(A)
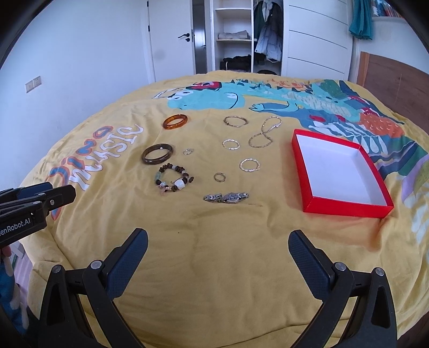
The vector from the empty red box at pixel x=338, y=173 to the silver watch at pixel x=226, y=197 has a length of 10 inches.
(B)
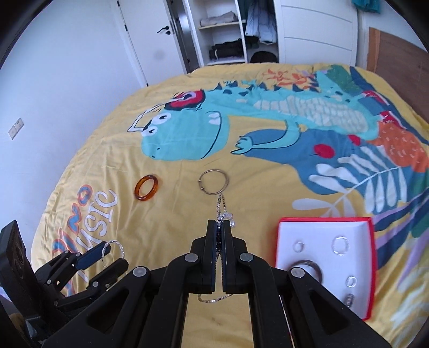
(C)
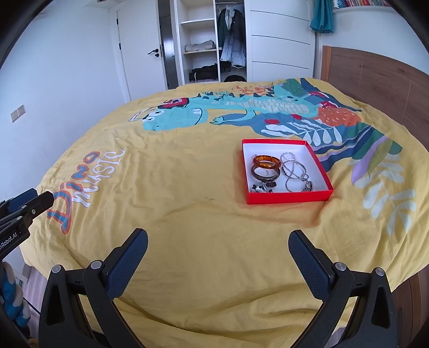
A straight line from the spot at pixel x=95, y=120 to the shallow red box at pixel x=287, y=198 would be 89 inches long.
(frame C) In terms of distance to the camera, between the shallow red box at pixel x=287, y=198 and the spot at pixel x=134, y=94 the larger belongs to the spot at pixel x=134, y=94.
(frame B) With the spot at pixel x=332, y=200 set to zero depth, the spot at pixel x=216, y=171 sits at 4 inches.
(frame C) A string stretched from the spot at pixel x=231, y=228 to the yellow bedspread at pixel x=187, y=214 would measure 4 inches.
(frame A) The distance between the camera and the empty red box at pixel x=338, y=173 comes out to 11 inches.
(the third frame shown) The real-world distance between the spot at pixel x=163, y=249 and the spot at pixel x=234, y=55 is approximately 69 inches.
